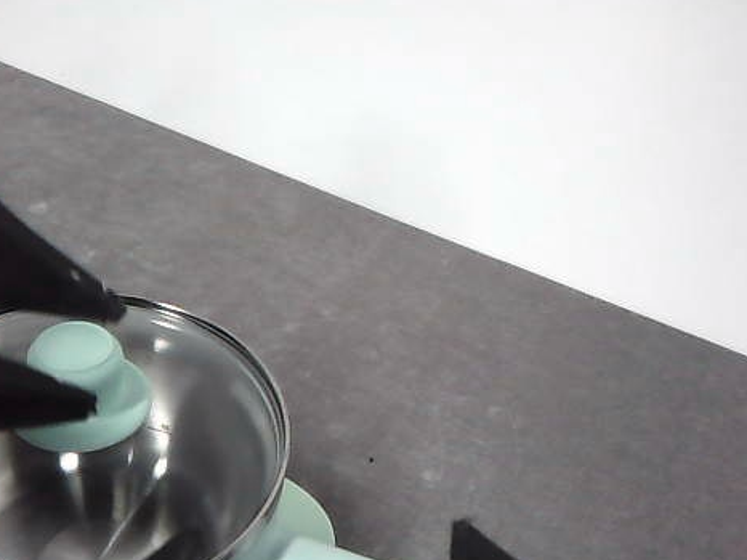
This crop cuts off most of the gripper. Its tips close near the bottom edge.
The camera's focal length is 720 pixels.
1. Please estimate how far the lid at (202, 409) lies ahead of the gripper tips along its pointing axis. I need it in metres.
0.186
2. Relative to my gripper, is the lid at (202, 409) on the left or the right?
left
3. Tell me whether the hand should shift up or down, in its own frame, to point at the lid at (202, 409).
down
